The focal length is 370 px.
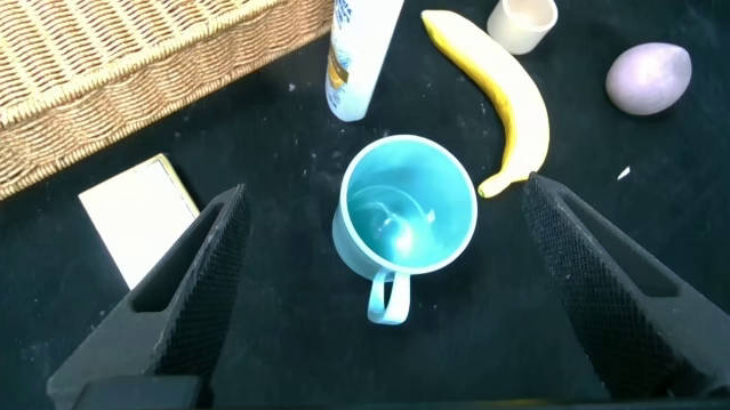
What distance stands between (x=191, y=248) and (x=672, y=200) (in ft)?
1.382

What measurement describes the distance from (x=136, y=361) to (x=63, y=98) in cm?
22.8

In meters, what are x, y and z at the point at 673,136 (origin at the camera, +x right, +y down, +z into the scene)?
(0.309, -0.069, 0.373)

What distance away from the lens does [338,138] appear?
12.19 inches

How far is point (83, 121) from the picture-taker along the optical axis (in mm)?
242

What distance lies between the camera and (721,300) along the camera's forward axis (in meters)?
0.328

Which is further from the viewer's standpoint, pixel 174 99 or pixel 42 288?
pixel 174 99

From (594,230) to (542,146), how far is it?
242 mm

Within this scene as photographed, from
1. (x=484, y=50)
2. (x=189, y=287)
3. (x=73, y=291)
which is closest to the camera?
(x=189, y=287)

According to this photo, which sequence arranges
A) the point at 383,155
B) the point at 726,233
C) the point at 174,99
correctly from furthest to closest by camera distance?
1. the point at 726,233
2. the point at 174,99
3. the point at 383,155

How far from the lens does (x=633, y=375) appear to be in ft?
0.251

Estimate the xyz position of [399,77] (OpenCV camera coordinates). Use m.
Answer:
(0.031, -0.116, 0.336)

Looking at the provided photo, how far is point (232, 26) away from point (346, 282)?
202 millimetres

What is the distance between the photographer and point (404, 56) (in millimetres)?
343

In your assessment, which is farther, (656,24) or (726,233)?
(656,24)

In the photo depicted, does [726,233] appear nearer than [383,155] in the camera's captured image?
No

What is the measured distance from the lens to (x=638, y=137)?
1.195ft

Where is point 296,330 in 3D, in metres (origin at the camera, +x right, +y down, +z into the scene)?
(-0.048, 0.089, 0.260)

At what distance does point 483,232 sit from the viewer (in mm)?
304

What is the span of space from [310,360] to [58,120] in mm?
227

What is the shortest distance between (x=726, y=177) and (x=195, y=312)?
0.491 m

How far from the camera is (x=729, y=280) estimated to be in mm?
335

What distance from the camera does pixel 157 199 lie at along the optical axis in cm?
25.5
